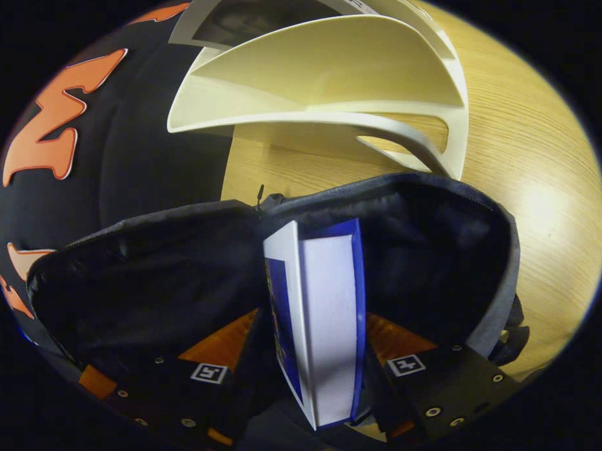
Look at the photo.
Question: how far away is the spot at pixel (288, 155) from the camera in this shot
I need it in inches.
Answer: 13.0in.

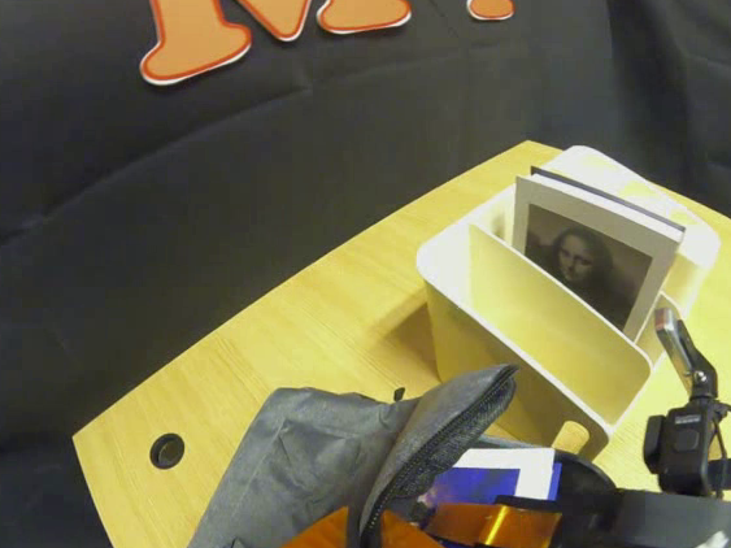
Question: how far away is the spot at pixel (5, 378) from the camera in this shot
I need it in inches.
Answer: 15.1in.

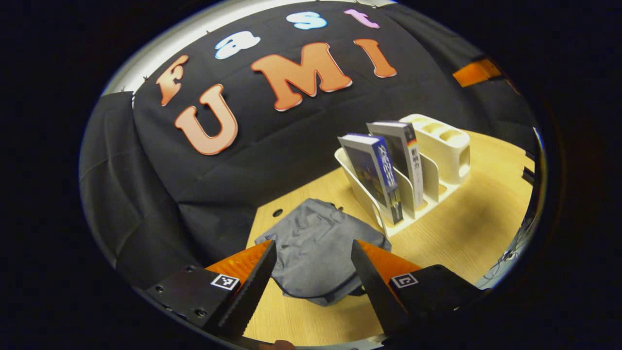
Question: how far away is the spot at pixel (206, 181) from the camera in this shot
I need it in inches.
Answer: 26.6in.

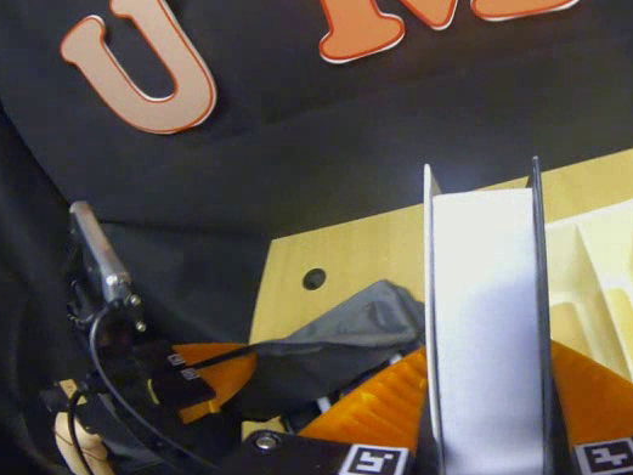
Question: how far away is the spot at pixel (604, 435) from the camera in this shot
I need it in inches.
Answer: 2.5in.

